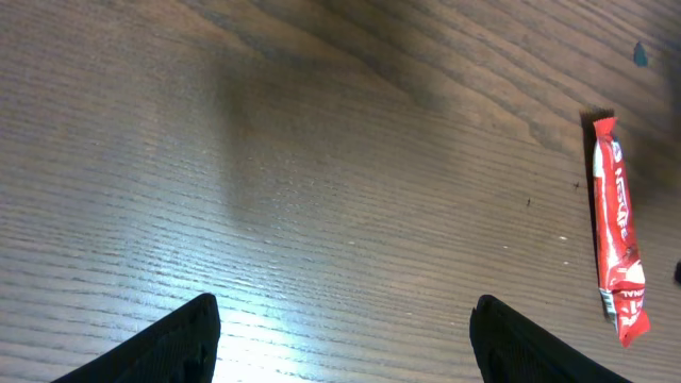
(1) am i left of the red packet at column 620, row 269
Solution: Yep
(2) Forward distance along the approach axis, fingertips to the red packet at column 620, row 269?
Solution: 118 mm
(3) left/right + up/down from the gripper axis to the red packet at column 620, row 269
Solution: Right by 192 mm; down by 80 mm
